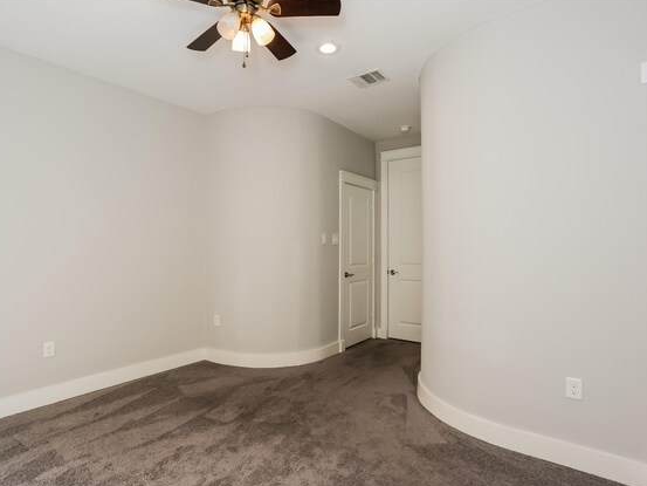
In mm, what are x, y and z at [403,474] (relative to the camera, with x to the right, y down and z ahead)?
(430, 1261, 2149)

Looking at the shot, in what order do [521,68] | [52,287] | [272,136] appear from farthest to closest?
[272,136] > [52,287] > [521,68]

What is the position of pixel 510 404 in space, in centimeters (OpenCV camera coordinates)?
(115, 100, 247)

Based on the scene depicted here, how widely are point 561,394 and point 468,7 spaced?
2.36 metres

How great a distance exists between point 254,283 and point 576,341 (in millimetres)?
2857

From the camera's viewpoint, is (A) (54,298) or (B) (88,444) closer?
(B) (88,444)

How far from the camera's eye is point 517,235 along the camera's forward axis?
2.45 meters

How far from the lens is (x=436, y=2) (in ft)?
7.85

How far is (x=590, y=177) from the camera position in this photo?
222 centimetres

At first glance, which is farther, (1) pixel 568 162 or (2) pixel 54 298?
(2) pixel 54 298

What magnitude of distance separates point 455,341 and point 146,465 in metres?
2.08

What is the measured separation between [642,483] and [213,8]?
3548 millimetres

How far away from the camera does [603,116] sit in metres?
2.19

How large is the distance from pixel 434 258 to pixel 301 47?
6.08 feet

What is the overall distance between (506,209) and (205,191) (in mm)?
3101

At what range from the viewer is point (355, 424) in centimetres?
274

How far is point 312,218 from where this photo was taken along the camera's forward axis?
14.1 ft

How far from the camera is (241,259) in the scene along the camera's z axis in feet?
13.7

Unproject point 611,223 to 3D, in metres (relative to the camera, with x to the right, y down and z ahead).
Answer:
(1.54, -0.11, 2.16)

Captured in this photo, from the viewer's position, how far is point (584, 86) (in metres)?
2.25

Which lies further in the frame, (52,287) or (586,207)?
(52,287)

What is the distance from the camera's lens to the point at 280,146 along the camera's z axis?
13.6 ft

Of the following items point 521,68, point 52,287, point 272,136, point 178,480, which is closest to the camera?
point 178,480
